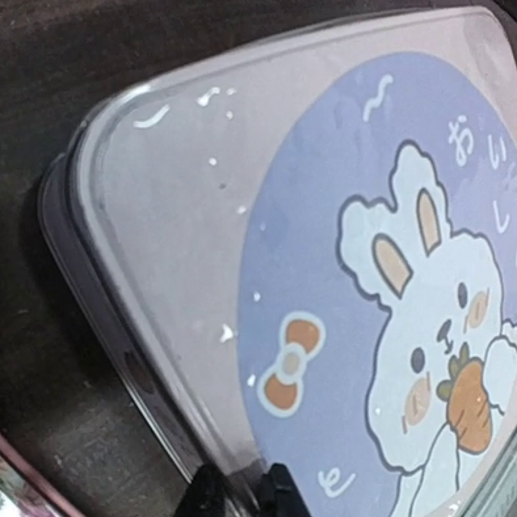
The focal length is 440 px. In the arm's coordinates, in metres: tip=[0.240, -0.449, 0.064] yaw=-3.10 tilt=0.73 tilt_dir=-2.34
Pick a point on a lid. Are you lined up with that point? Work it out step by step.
Lid: pixel (311, 221)
Going straight down, the gripper lands at: (241, 483)
Gap right in the image ≈ 0.016 m
Gap up in the image ≈ 0.060 m
Image right, in the arm's axes = (cos(yaw), sin(yaw)) = (cos(-3.10), sin(-3.10)) = (-0.999, -0.042)
Image up, in the arm's axes = (-sin(yaw), cos(yaw)) = (0.042, -0.999)
Move = gap right × image right + gap up × image up = 0.016 × (-0.999, -0.042) + 0.060 × (0.042, -0.999) = (-0.013, -0.061) m
Target = tip + move = (0.240, -0.449) + (-0.013, -0.061) = (0.227, -0.510) m
Distance to move = √((-0.013)² + (-0.061)²) = 0.062 m
Lined up (within 0.02 m)? 0.062 ≥ 0.02, so no
